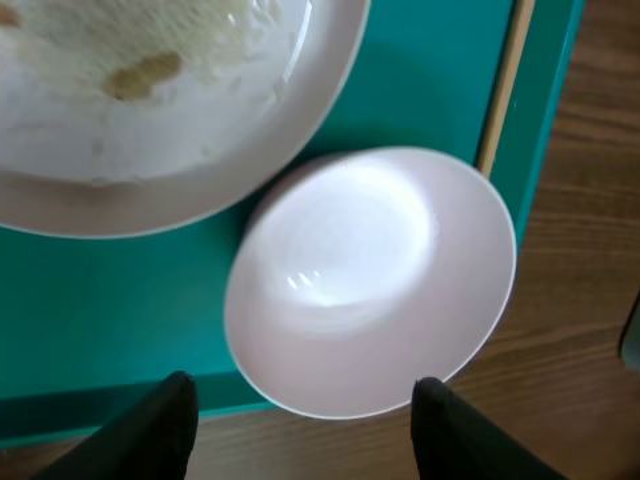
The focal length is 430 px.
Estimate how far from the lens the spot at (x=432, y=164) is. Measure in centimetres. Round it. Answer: 16 centimetres
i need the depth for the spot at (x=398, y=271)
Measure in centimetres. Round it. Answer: 22 centimetres
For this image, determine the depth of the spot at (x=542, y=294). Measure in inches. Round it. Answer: 11 inches
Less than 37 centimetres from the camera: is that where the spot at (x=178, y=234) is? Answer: Yes
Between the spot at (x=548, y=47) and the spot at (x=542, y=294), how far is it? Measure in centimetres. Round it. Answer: 15 centimetres
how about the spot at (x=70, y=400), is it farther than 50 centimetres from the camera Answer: No
